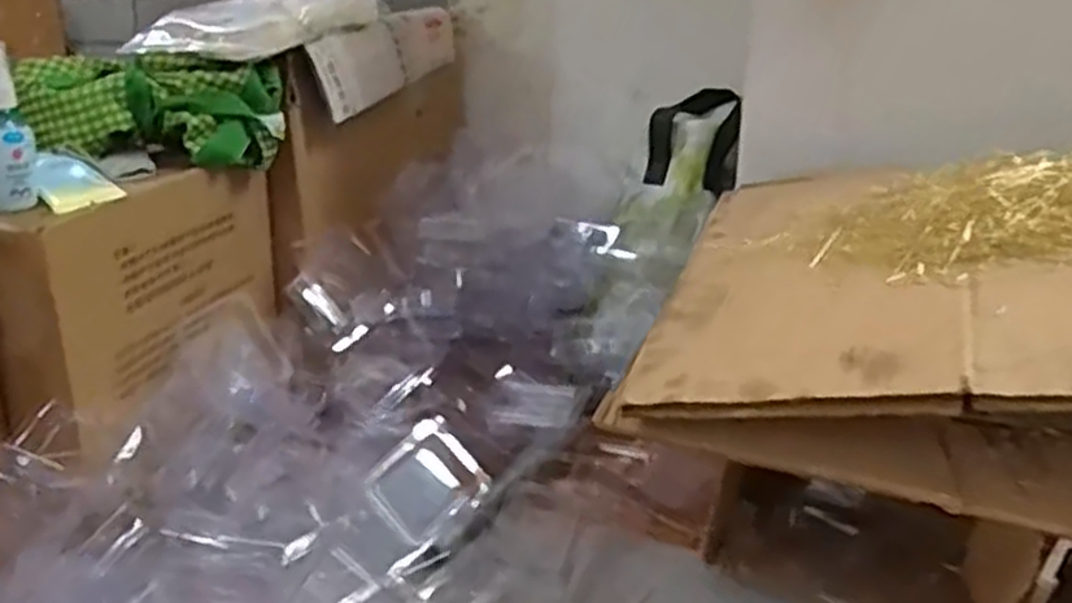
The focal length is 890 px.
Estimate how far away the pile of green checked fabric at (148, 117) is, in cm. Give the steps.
Edges: (17, 99), (283, 116)
True size ≈ 23.1 cm
Apparent size = √((283 − 17)² + (116 − 99)²) = 267 px
Depth = focal length × true size / apparent size = 890 × 23.1 / 267 = 77.0 cm
